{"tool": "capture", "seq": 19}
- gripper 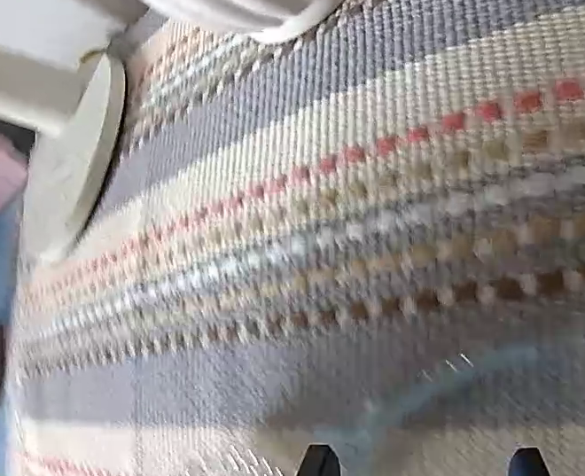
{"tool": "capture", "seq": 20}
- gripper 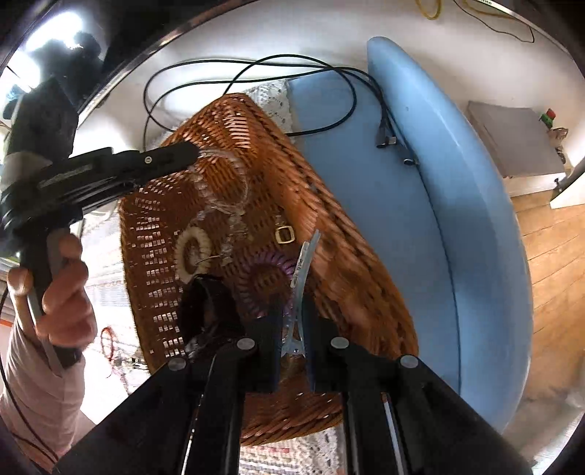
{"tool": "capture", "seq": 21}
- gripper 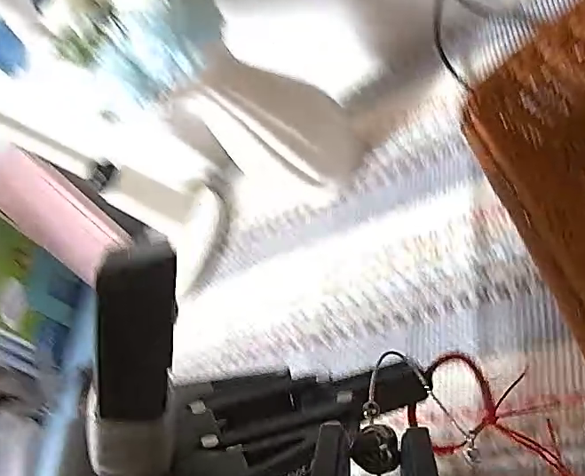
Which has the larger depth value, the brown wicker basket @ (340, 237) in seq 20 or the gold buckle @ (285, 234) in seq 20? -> the gold buckle
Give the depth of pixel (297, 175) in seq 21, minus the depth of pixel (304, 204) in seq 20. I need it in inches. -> 11.8 inches
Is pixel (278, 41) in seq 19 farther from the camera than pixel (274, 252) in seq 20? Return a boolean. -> true
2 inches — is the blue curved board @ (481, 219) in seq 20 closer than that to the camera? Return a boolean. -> false
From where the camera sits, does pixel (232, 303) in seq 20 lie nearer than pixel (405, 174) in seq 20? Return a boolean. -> true
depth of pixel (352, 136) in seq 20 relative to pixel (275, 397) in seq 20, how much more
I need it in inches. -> 3.1 inches
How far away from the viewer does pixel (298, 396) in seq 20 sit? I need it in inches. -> 5.1 inches
